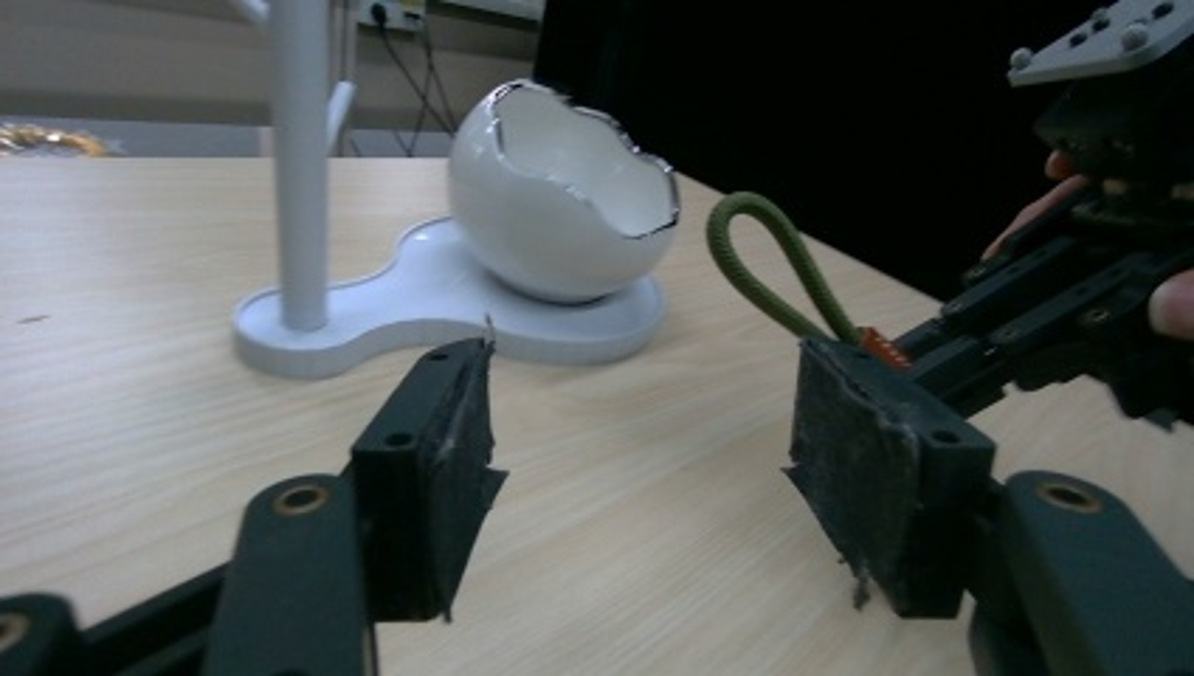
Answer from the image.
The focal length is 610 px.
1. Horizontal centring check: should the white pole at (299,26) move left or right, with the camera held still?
right
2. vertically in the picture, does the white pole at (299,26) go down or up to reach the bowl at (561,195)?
down
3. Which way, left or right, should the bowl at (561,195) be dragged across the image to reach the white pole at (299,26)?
left
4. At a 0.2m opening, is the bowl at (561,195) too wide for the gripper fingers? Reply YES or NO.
NO.
